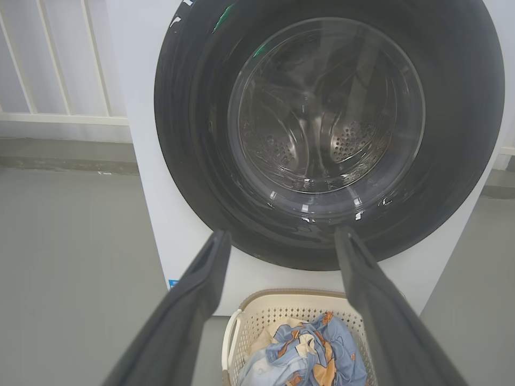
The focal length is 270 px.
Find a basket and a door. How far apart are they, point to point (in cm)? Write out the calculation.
Basket: at (248, 322), depth ≈ 50.5 cm
Door: at (462, 134), depth ≈ 35.9 cm
Offset across the image ≈ 45.7 cm
Depth offset = 50.5 − 35.9 = 14.6 cm
Total distance = √(offset across the image² + depth offset²) = √(45.7² + 14.6²) = 48.0 cm
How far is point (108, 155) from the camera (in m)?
1.164
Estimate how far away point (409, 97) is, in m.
0.377
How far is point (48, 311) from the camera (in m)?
0.582
